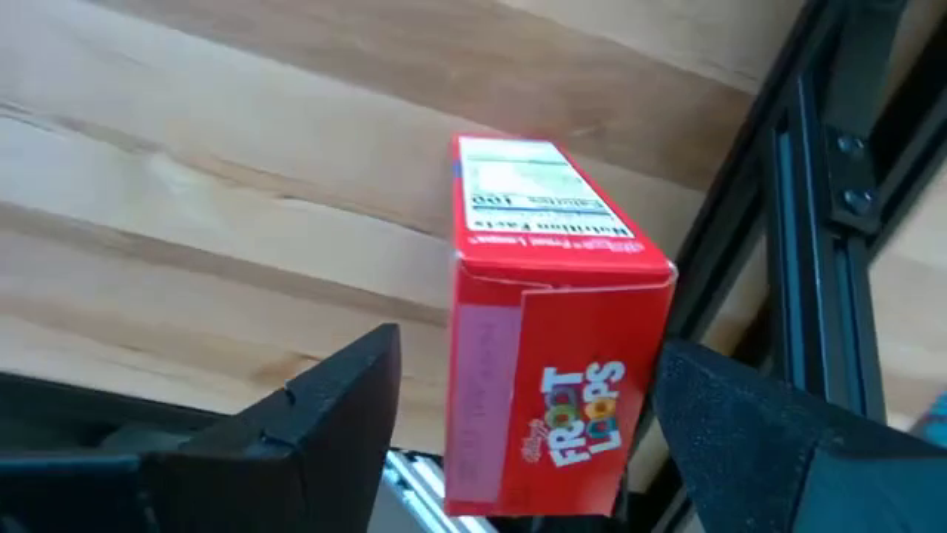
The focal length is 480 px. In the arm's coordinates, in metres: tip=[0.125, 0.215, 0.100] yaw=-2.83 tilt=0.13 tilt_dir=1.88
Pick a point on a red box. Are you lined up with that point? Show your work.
Red box: at (564, 279)
Going straight down, the gripper lands at: (529, 349)
Gap right in the image ≈ 0.006 m
Gap up in the image ≈ 0.021 m
Image right, in the arm's axes = (cos(yaw), sin(yaw)) = (cos(-2.83), sin(-2.83)) = (-0.952, -0.307)
Image up, in the arm's axes = (-sin(yaw), cos(yaw)) = (0.307, -0.952)
Move = gap right × image right + gap up × image up = 0.006 × (-0.952, -0.307) + 0.021 × (0.307, -0.952) = (0.001, -0.022) m
Target = tip + move = (0.125, 0.215) + (0.001, -0.022) = (0.126, 0.193) m
Length of the move = √(0.001² + (-0.022)²) = 0.022 m
Lined up (within 0.02 m)? 0.022 ≥ 0.02, so no
